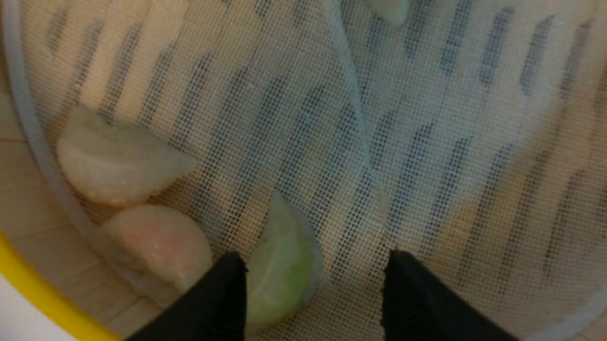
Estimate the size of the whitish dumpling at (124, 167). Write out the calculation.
True size ≈ 3.9 cm
Edges: (59, 137), (166, 187)
Size in the image = sqrt((166 - 59)^2 + (187 - 137)^2) = 118 px
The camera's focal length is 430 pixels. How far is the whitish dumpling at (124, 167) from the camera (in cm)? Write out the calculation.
Depth = focal length * true size / size in the image = 430 * 3.9 / 118 = 14.2 cm
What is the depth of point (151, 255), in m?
0.137
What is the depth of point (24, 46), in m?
0.141
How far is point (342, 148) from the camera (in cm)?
14.0
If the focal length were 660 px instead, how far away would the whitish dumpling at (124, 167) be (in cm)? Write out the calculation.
Depth = focal length * true size / size in the image = 660 * 3.9 / 118 = 21.8 cm
